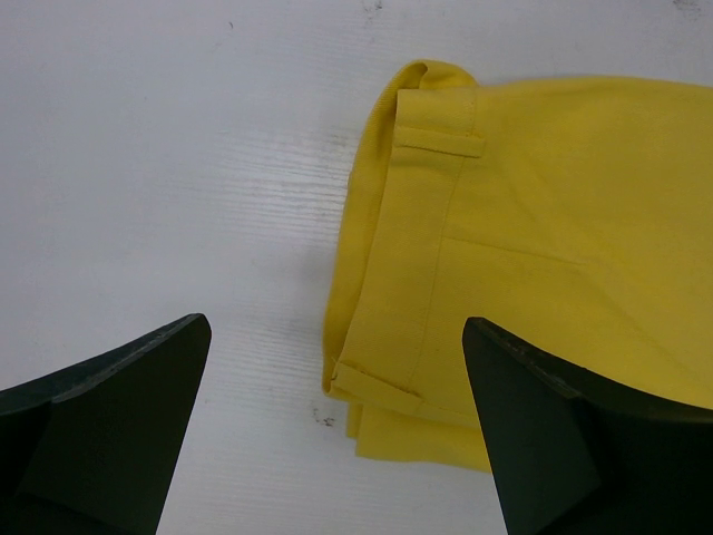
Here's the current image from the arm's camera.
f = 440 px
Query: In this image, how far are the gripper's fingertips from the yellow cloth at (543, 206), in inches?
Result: That's about 6.9 inches.
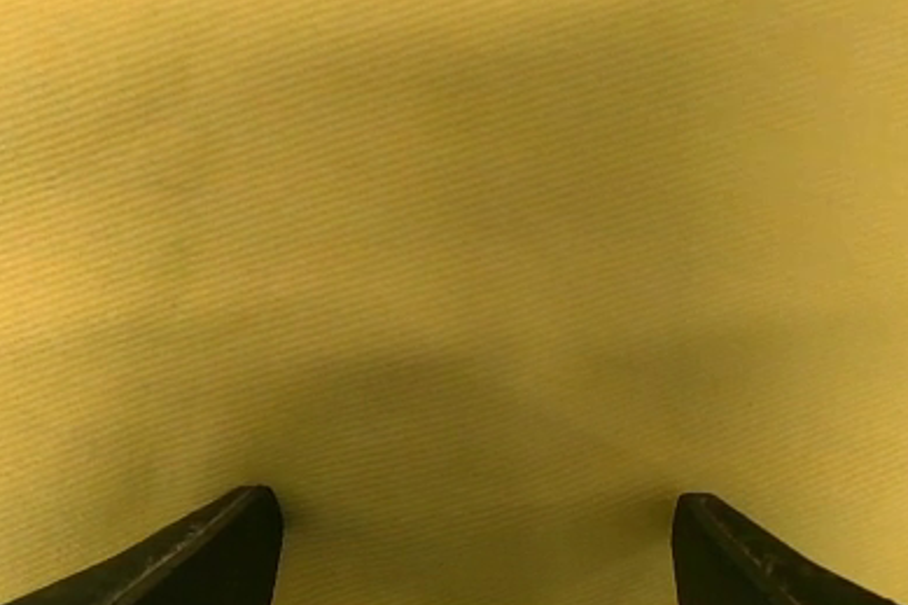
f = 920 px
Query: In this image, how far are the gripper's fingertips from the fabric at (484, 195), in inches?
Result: That's about 2.0 inches.
